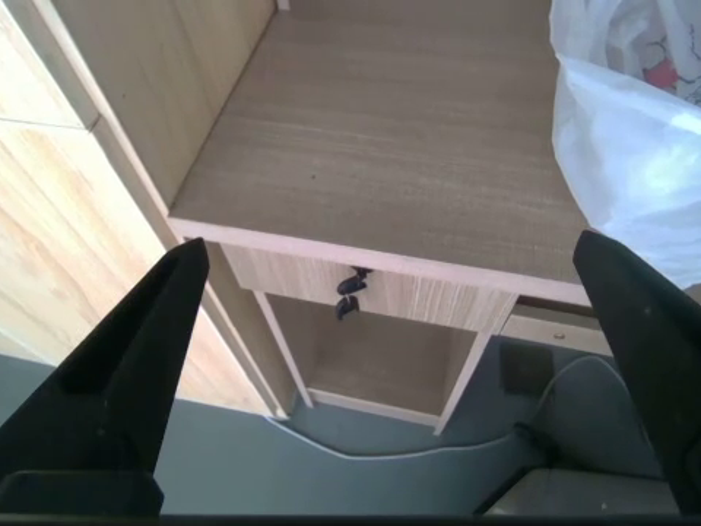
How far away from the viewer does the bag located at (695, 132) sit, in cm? Around 25.5 cm.
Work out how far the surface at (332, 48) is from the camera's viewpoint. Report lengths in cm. About 49.1 cm from the camera.
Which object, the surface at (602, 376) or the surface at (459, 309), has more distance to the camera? The surface at (602, 376) is further away.
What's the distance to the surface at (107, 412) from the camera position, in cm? I'd say 7.6 cm.
